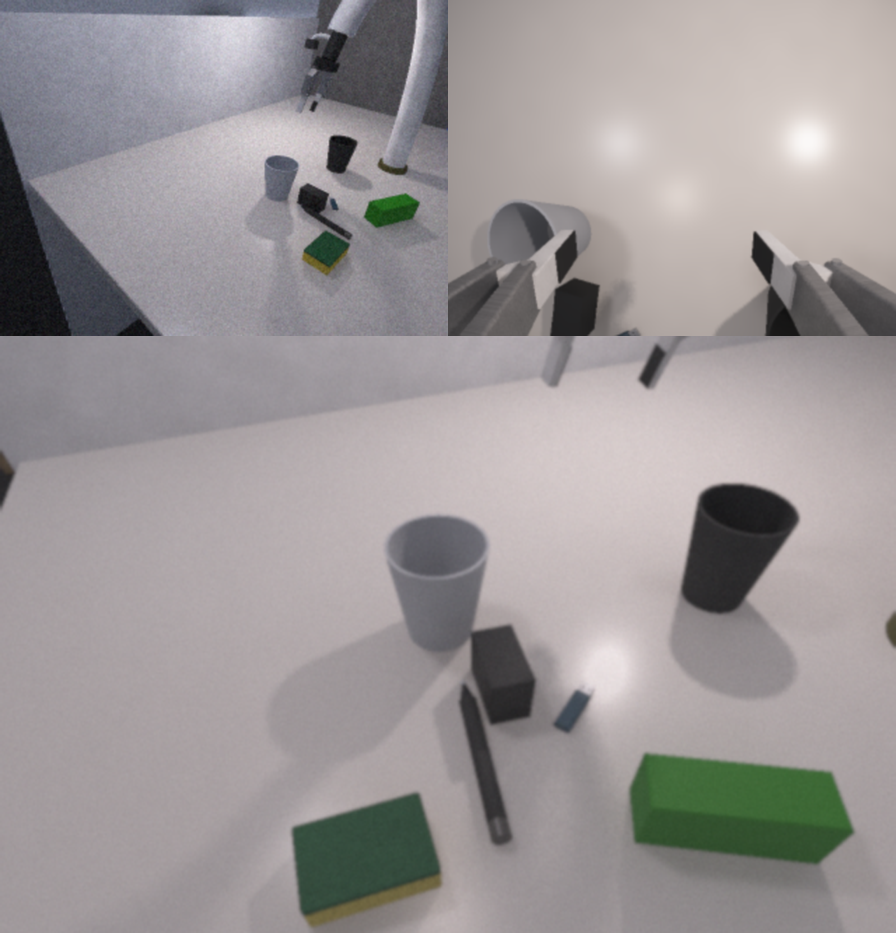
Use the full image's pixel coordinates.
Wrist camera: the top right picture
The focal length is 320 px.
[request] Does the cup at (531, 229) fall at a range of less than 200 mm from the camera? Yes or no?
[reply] no
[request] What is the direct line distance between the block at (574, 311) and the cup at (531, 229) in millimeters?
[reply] 109 mm
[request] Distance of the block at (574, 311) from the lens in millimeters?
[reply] 325 mm
